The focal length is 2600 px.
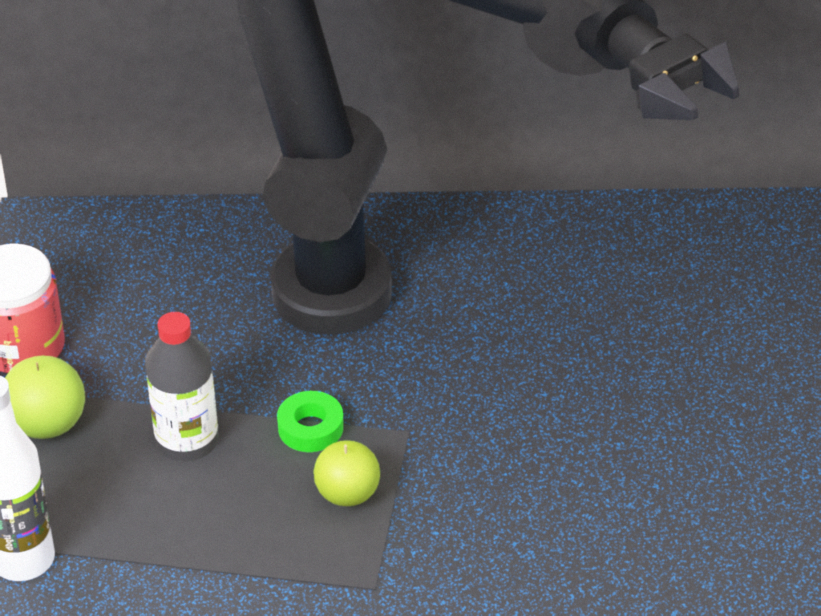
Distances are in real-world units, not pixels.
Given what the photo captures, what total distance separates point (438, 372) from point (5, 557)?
0.484m

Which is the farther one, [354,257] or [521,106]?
[521,106]

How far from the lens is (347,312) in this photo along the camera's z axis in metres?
2.645

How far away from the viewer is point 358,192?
255.3 centimetres

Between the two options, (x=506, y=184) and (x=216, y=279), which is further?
(x=506, y=184)

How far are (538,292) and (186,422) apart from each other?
0.422 meters

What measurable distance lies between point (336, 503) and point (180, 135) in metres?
0.570

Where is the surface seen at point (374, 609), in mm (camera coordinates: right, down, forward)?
(-33, 280, 2411)

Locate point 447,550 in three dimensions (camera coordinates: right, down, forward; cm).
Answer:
(3.5, 22.9, 246.0)

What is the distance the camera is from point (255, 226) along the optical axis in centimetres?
278.6

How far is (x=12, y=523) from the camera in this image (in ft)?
7.819

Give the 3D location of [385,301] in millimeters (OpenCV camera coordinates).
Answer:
(-26, -7, 2678)

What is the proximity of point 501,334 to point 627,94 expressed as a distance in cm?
33.7

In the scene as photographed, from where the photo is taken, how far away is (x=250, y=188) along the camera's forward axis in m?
2.923

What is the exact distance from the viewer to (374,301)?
8.718ft

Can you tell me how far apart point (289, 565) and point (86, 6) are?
672 millimetres

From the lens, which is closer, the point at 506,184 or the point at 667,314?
the point at 667,314

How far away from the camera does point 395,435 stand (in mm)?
2565

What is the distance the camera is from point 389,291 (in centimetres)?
268.4

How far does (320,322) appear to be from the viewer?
8.698 feet

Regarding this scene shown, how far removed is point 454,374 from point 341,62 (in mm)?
390
